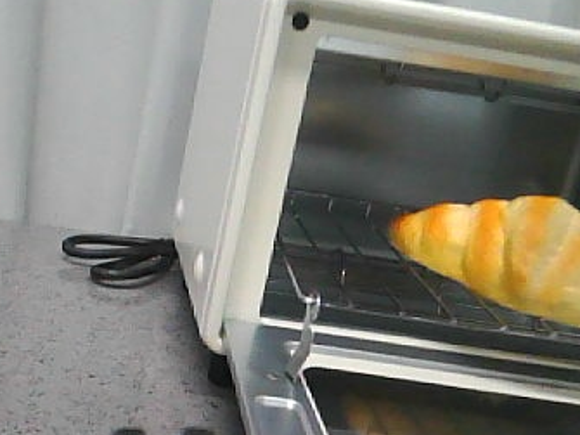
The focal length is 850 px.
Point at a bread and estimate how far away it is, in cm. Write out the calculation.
Location: (534, 255)
Edge pixels: (545, 318), (577, 212)
Size in the image = √((577 - 545)² + (318 - 212)²) = 111 px
Physical size ≈ 5.2 cm
Distance = focal length × physical size / size in the image = 850 × 5.2 / 111 = 39.8 cm
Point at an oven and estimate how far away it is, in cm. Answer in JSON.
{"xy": [433, 425], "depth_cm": 43.7}
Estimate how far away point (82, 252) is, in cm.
59.5
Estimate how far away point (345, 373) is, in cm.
39.8
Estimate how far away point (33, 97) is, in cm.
66.7
